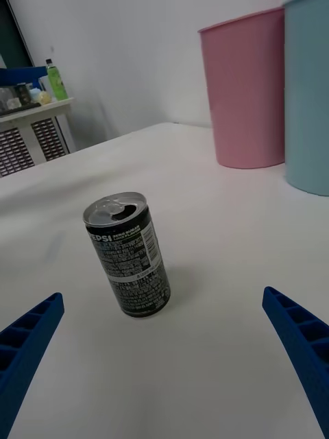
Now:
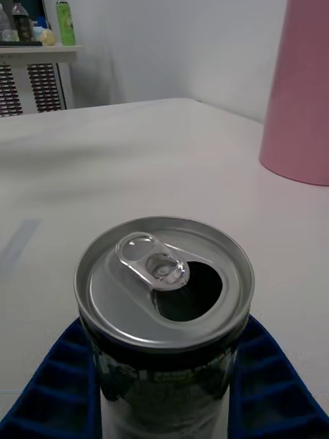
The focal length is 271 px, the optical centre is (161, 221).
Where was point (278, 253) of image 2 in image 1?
[219, 216]
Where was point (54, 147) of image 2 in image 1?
[64, 184]
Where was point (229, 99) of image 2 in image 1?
[196, 116]
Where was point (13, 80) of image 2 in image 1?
[21, 140]
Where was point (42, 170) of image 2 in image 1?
[59, 200]
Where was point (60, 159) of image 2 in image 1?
[70, 190]
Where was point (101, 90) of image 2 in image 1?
[96, 129]
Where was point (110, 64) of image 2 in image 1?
[99, 107]
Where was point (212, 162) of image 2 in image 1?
[181, 169]
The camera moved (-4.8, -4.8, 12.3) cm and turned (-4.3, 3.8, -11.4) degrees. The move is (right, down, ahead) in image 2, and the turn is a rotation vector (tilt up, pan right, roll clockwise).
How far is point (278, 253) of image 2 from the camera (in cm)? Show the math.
In image 1: (219, 216)
Lens distortion: small
Corrected for the turn = (219, 216) rotated by (4.3, -3.8, 11.4) degrees = (203, 206)
Parallax in x = 203 - 278 = -75 px
Pixels from centre = 203 - 161 = 42 px
Depth = (focal length * move right - pixels from centre * move ahead) / parallax = (271 * (-4.8) - 42 * 12.3) / (-75) = (-1300.8 - 516.6) / (-75) = -1817.4 / (-75) = 24.2 cm
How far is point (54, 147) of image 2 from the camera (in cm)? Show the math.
In image 1: (64, 184)
Lens distortion: small
Corrected for the turn = (64, 184) rotated by (4.3, -3.8, 11.4) degrees = (53, 141)
Parallax in y = 141 - 147 = -6 px, too small to triangulate
Depth by eye ~ 46.1 cm
